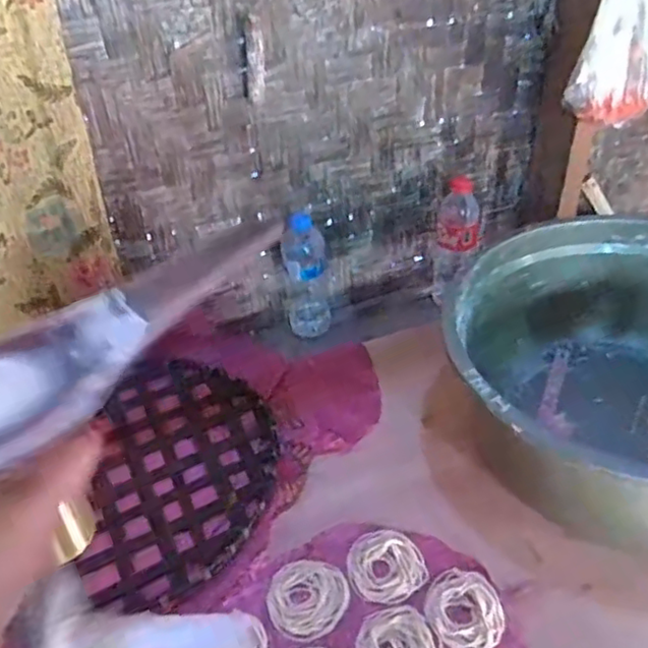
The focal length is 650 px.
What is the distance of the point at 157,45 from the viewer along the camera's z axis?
80.5 centimetres

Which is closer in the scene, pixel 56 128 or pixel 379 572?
pixel 379 572

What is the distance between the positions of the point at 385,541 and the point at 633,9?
2.497ft

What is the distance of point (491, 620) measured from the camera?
0.598m

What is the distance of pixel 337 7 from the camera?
2.806 ft

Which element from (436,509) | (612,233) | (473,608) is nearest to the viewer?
(473,608)

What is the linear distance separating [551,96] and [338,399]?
57.8 centimetres

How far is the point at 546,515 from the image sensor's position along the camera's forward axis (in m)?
0.688

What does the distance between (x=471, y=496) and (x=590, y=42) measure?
0.639 metres

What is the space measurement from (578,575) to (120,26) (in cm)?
79.5

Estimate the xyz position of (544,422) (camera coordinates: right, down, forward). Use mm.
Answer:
(272, 121, 789)

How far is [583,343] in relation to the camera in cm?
88.0

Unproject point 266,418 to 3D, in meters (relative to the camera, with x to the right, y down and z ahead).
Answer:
(-0.070, 0.116, 0.803)

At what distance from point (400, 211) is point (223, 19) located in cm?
42.4

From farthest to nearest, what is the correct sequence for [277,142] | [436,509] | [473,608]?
[277,142] → [436,509] → [473,608]

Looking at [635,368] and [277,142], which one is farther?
[277,142]

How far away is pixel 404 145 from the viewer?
3.360ft

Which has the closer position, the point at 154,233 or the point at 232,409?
the point at 232,409

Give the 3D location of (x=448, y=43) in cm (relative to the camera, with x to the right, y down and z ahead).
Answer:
(18.5, -41.8, 94.6)

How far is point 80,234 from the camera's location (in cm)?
84.4

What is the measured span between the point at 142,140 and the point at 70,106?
124 millimetres

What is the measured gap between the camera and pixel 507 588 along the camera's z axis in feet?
2.030

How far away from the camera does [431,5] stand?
89.7 cm
